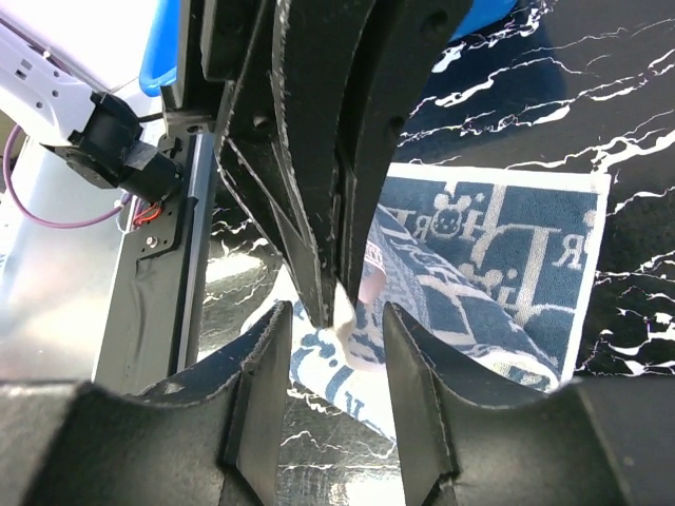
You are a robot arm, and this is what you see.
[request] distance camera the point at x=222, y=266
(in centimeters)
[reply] 44.6
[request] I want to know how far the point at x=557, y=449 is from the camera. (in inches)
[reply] 1.4
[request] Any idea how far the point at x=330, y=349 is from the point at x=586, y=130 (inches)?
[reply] 10.1
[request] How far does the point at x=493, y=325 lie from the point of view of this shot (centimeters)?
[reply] 25.3
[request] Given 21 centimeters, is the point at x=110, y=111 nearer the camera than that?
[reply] No
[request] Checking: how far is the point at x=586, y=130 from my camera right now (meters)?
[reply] 0.305
